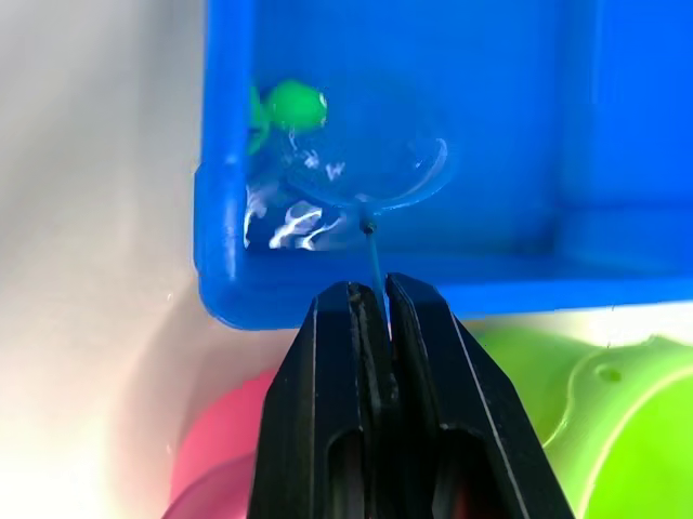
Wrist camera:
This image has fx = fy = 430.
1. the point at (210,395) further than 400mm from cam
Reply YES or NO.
NO
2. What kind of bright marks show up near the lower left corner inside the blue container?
Irregular, wavy white glints
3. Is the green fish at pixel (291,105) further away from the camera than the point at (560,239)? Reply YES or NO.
NO
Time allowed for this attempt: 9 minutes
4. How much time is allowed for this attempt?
9 minutes
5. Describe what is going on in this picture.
A black gripper holds a thin blue handle with a curved rim at its end, reaching into a blue container. A small green object sits near the container's left side. Part of a pink item and part of a lime green item are visible below, on a pale surface.
